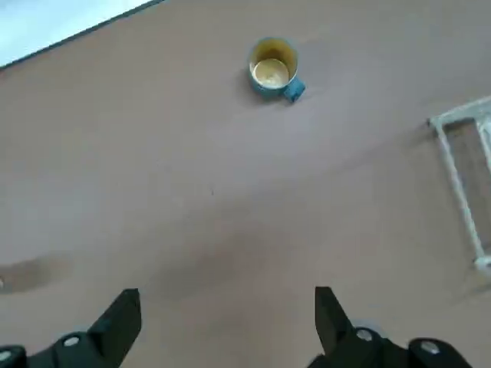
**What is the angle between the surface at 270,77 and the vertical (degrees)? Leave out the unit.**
89

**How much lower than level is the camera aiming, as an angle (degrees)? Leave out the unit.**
85

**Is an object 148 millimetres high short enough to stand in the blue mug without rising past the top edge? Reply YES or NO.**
NO

